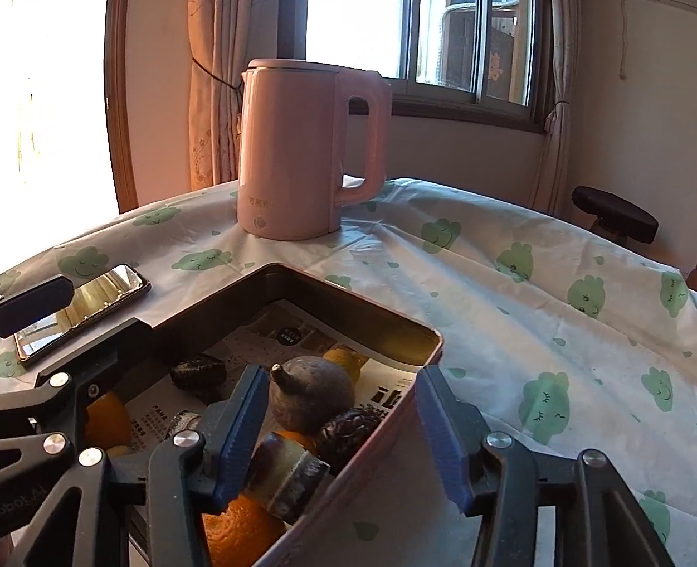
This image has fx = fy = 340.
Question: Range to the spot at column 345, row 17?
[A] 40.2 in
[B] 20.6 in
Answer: A

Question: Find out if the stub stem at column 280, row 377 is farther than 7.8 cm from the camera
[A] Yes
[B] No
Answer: A

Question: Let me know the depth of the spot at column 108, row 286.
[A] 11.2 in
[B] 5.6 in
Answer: A

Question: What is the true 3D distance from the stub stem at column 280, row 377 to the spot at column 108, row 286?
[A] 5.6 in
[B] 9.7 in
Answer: B

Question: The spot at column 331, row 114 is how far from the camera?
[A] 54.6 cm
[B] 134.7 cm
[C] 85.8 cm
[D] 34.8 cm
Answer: D

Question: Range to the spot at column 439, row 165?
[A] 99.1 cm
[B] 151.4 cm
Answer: B

